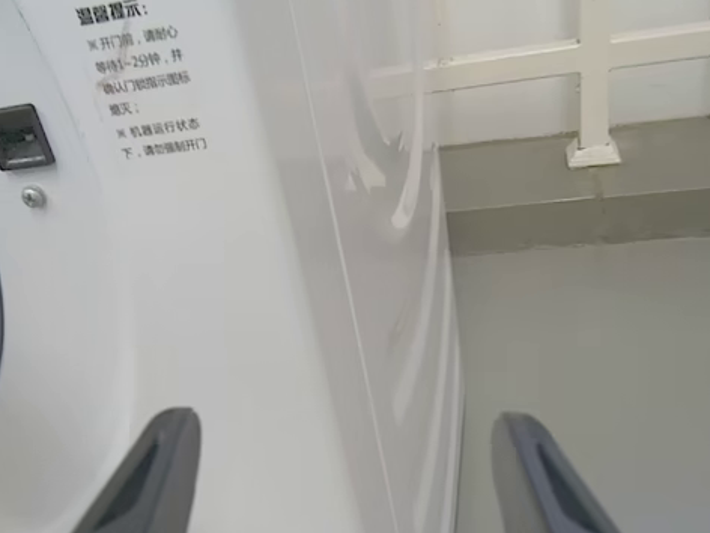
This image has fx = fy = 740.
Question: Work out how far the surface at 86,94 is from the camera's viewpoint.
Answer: 21.9 centimeters

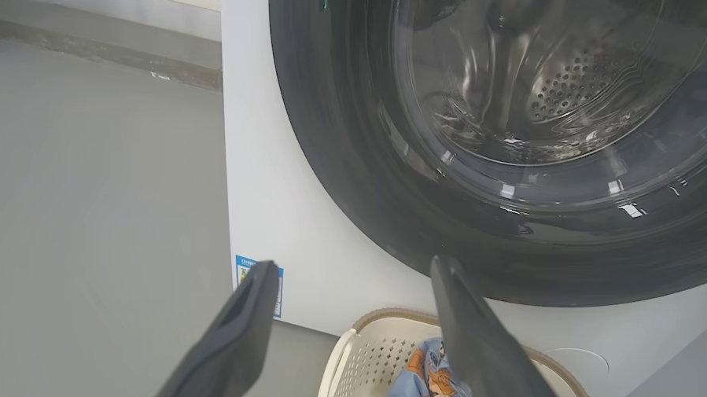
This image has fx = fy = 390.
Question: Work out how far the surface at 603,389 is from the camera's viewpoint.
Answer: 51.9 centimeters

